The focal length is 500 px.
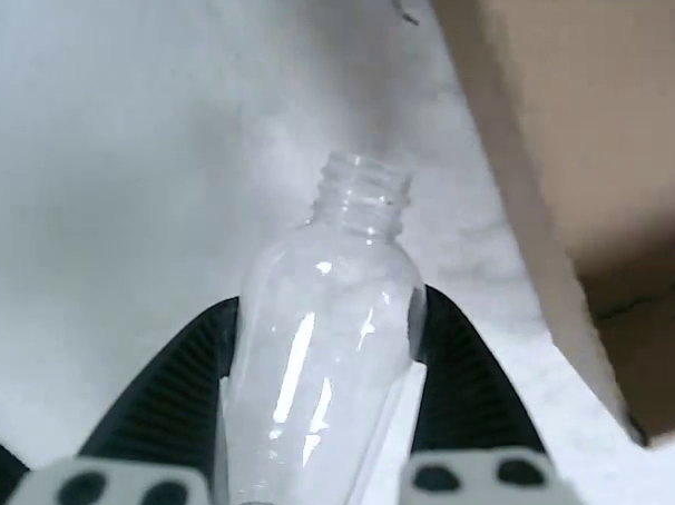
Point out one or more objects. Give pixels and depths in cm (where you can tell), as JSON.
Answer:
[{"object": "cardboard box", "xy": [554, 126], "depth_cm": 14.6}, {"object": "clear bottle", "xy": [331, 314]}]

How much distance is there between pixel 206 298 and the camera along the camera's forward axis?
170 millimetres

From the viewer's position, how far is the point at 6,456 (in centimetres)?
19.4

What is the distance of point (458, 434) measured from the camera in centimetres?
9.0

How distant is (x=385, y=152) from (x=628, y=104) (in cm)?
7.0

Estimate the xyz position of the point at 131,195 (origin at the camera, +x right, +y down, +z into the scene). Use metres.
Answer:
(-0.065, -0.018, 0.159)

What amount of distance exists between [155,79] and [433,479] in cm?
13.0

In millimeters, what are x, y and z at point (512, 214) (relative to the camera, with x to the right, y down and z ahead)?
(53, -12, 152)

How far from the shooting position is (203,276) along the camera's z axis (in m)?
0.167

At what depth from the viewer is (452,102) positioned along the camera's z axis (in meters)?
0.146

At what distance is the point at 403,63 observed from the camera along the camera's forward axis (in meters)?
0.143

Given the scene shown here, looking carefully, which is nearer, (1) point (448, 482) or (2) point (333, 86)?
(1) point (448, 482)

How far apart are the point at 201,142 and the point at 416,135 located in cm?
6.5

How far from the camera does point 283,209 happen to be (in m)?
0.158

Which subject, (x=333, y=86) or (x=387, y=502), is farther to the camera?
(x=387, y=502)

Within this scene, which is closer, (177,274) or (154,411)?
(154,411)

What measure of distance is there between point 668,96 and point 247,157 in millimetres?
123

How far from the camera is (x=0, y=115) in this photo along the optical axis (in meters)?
0.152
